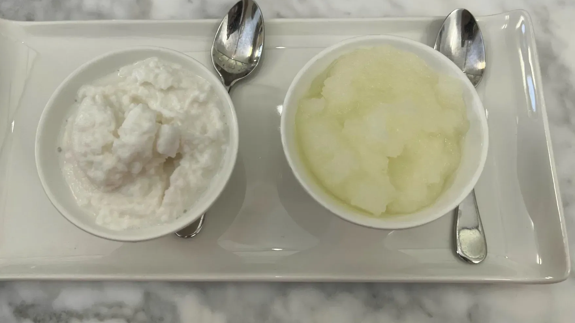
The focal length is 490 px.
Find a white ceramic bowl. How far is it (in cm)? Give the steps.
Location: (468, 146)
Edges: (286, 97), (482, 166)
Size in the image = √((482 − 286)² + (166 − 97)²) = 208 px
Actual size ≈ 10.8 cm
Distance from the camera = focal length × actual size ÷ size in the image = 490 × 10.8 ÷ 208 = 25.4 cm
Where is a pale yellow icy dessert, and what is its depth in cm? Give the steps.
Location: (381, 130)
Edges: (308, 90), (455, 168)
Size in the image = √((455 − 308)² + (168 − 90)²) = 166 px
Actual size ≈ 8.5 cm
Distance from the camera = focal length × actual size ÷ size in the image = 490 × 8.5 ÷ 166 = 25.1 cm
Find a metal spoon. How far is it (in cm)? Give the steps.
Location: (473, 65)
Edges: (460, 8), (472, 261)
Size in the image = √((472 − 460)² + (261 − 8)²) = 253 px
Actual size ≈ 15.8 cm
Distance from the camera = focal length × actual size ÷ size in the image = 490 × 15.8 ÷ 253 = 30.6 cm
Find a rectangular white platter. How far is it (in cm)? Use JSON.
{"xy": [257, 184], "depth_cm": 29.4}
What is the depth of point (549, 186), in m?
0.278
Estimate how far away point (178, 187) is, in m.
0.251
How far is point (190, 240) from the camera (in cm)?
28.4
